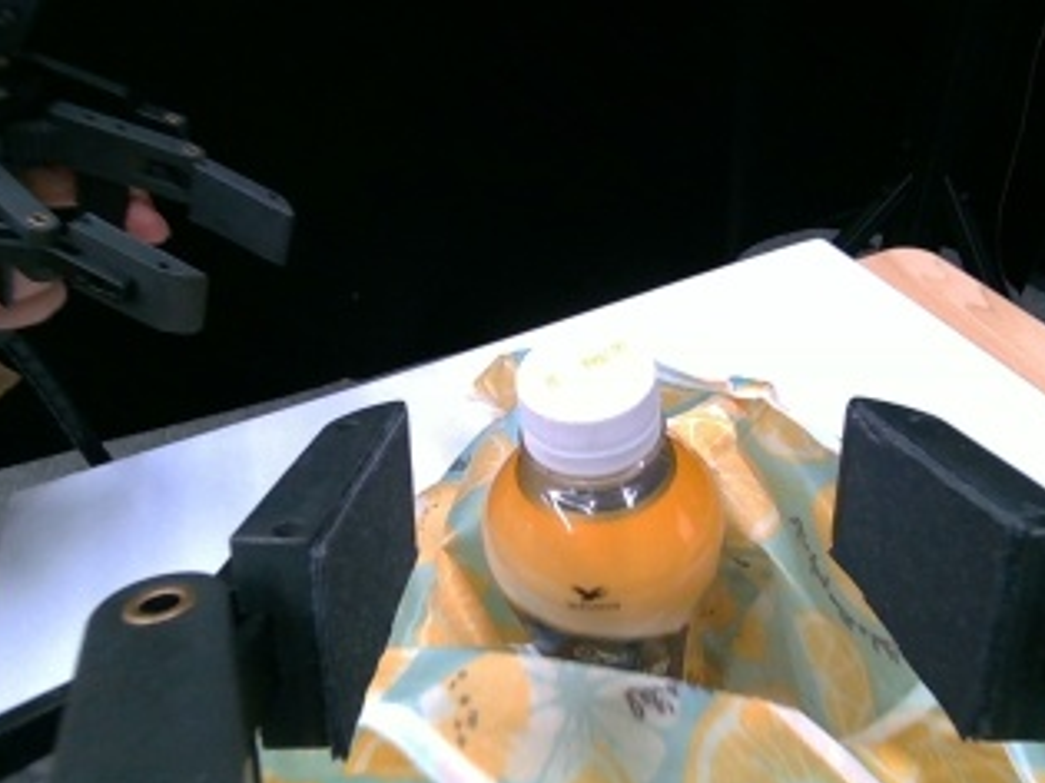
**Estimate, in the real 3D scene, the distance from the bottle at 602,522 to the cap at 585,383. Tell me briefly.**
It's about 30mm.

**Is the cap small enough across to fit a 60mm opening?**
yes

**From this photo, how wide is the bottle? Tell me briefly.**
I'd say 53mm.

